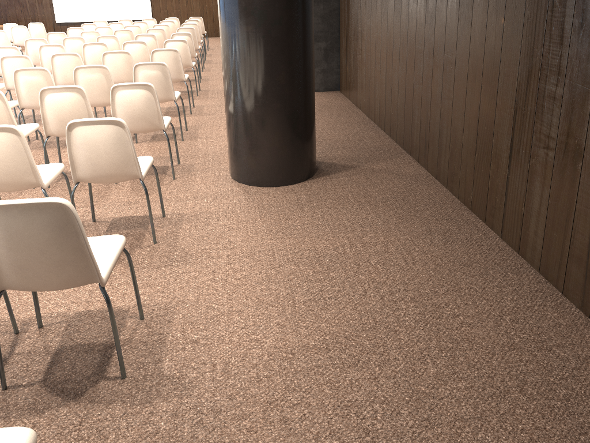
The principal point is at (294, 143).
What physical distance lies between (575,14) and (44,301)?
124 inches

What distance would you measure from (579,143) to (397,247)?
1253mm

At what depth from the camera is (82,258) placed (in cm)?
203

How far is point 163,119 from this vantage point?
470 cm

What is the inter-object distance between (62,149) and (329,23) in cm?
423

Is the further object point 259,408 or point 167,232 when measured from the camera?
point 167,232

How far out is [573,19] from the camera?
250 centimetres

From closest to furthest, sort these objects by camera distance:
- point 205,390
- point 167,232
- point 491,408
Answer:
1. point 491,408
2. point 205,390
3. point 167,232

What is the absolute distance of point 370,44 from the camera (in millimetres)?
6111

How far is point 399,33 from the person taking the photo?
5039 mm

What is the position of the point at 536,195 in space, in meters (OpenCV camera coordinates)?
(1.39, 0.30, 2.91)

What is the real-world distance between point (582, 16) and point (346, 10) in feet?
16.3

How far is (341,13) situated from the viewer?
754 centimetres

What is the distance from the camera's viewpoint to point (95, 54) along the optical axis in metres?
7.52

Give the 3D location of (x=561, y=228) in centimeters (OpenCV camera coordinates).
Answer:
(142, 45, 270)

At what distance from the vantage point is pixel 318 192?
414cm

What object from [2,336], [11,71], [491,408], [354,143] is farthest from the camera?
[11,71]

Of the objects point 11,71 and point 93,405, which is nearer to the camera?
point 93,405

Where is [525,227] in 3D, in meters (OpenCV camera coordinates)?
(1.39, 0.51, 3.04)

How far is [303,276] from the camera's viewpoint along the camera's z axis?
297 centimetres

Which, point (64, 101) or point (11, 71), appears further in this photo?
point (11, 71)

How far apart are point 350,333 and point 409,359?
313mm

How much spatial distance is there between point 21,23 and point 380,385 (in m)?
17.5
